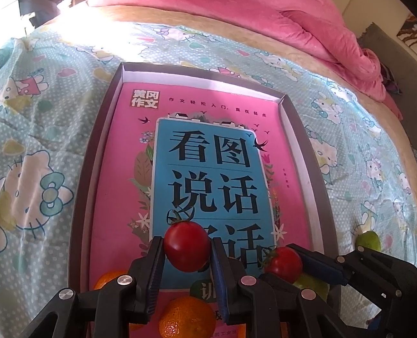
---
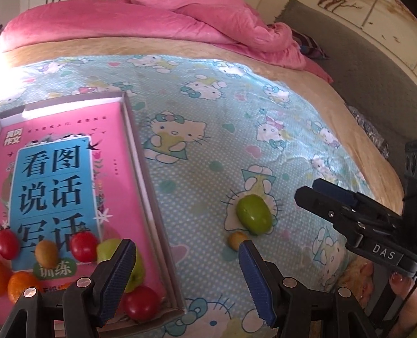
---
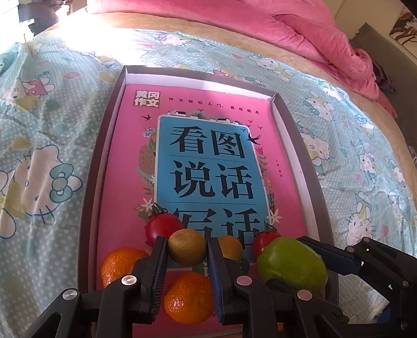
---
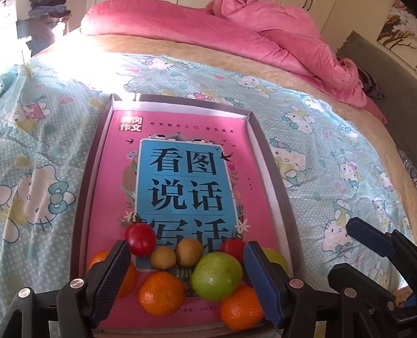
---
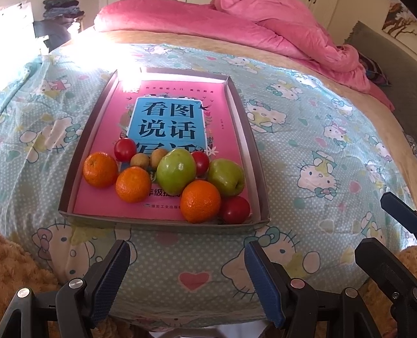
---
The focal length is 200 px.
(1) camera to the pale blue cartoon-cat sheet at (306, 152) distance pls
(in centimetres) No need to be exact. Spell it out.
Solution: thirty-four centimetres
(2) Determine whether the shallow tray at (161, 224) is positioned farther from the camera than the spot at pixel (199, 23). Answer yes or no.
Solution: no
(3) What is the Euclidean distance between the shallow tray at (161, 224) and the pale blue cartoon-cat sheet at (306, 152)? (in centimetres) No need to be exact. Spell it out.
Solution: twenty-nine centimetres
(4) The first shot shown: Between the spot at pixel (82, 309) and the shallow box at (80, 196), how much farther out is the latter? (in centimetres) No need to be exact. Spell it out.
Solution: seven centimetres
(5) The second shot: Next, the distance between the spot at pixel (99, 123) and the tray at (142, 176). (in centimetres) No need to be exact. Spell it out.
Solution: twelve centimetres
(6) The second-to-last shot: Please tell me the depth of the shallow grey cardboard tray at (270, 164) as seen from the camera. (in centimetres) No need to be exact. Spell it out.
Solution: twenty-six centimetres
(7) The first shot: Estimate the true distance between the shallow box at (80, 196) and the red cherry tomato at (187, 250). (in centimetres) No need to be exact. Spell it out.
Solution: nine centimetres
